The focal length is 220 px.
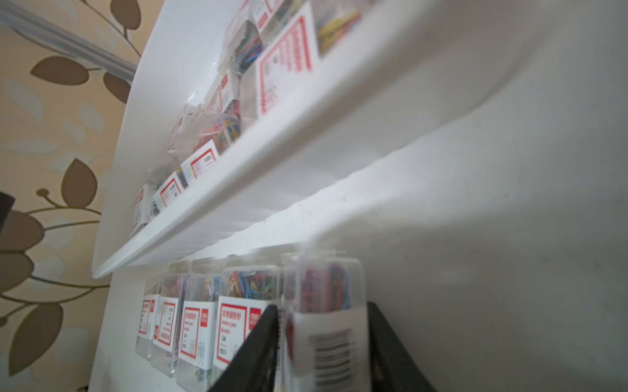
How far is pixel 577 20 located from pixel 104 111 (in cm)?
89.4

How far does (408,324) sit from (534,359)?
0.037 m

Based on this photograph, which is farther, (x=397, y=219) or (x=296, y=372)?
(x=397, y=219)

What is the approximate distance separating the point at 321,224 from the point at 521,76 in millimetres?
104

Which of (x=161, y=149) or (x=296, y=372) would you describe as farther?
(x=161, y=149)

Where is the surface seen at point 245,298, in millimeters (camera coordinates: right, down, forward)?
(-42, 56, 123)

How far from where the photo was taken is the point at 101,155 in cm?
59.2

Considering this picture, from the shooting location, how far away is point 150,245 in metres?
0.116

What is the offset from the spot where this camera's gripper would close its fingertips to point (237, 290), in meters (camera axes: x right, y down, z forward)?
(-0.049, 0.004, 0.036)

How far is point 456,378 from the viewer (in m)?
0.077

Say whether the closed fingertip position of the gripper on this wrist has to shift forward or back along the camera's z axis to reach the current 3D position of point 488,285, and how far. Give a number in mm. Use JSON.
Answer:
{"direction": "back", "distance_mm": 18}

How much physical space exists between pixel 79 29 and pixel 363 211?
818mm

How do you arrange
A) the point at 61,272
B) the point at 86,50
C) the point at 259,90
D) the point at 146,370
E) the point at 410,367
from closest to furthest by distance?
the point at 410,367 < the point at 259,90 < the point at 146,370 < the point at 61,272 < the point at 86,50

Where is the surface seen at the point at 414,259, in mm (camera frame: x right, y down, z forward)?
(41, 27, 94)

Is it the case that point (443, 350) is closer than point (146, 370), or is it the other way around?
point (443, 350)

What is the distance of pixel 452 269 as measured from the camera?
8.4 centimetres

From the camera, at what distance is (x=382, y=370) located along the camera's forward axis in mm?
72

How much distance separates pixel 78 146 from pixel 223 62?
63.5 cm

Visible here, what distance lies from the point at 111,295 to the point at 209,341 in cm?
51.2

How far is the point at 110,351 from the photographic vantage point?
0.379m

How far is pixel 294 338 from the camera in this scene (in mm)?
72

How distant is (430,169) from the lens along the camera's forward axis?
0.095 metres

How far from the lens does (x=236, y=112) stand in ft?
0.543

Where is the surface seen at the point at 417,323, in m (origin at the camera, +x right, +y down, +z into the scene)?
(0.040, 0.049, 0.088)

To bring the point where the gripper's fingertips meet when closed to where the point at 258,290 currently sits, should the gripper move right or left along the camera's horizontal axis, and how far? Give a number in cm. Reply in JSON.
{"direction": "left", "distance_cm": 3.4}

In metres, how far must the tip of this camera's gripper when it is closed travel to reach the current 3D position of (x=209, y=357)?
0.089

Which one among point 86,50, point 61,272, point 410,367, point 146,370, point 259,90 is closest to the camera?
point 410,367
